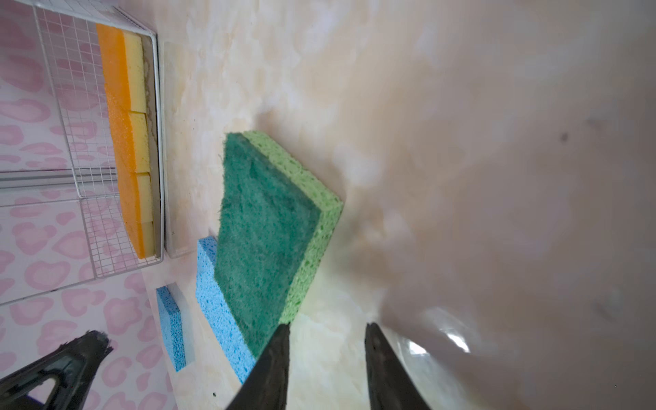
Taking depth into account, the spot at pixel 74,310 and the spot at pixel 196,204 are 64 centimetres apart.
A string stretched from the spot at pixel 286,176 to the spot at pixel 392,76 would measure 6 centimetres.
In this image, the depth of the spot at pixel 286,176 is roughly 10 centimetres.
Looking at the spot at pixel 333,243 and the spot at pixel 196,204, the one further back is the spot at pixel 196,204.
